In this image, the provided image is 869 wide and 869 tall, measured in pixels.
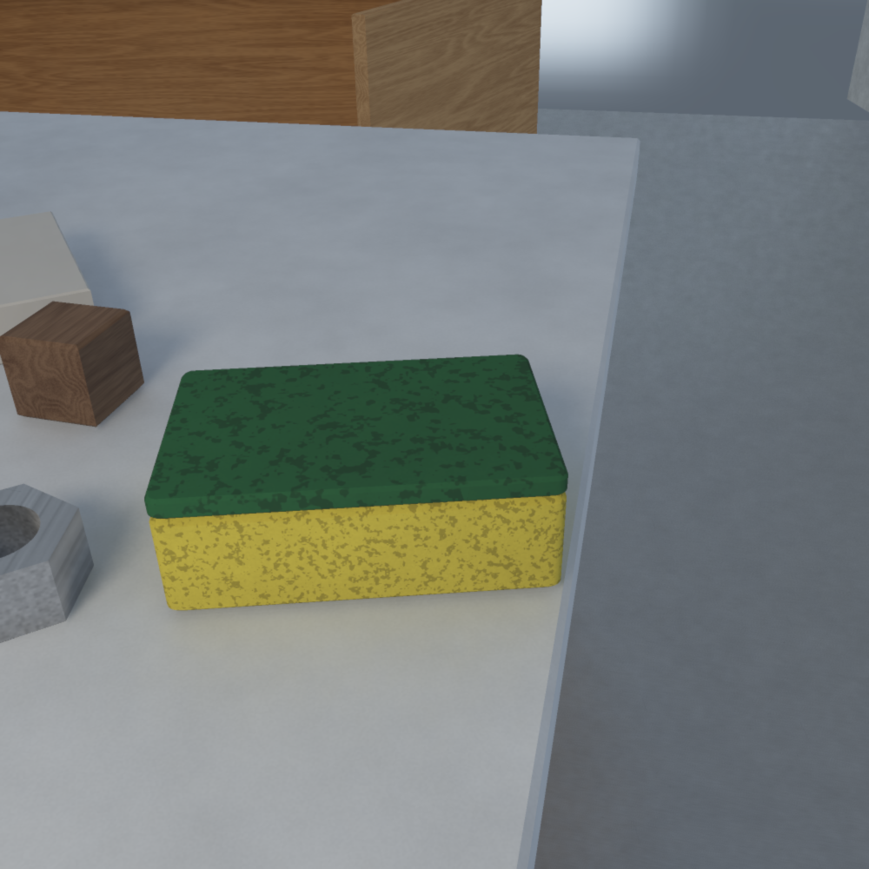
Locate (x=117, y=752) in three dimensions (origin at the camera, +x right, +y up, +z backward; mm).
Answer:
(-70, -71, -211)

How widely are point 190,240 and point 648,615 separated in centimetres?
122.3

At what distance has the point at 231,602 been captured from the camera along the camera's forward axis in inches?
9.71

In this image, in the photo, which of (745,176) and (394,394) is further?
(745,176)

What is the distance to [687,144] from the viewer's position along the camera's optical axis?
12.755 ft

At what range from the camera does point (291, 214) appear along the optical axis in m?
0.515

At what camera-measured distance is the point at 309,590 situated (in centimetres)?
24.6

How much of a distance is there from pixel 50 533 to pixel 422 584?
0.097 metres

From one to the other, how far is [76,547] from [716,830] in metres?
1.157

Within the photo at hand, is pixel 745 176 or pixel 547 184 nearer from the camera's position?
pixel 547 184

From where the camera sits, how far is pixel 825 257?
2.828m

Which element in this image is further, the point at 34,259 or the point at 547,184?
the point at 547,184

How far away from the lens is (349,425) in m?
0.256

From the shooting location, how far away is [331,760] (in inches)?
8.18

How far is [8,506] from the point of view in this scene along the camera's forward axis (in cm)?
25.6

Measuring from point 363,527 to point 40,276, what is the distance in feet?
0.722

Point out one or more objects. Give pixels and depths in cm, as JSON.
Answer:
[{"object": "cube", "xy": [71, 362], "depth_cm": 31.5}]

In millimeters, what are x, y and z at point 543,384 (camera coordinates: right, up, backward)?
(40, 18, -350)
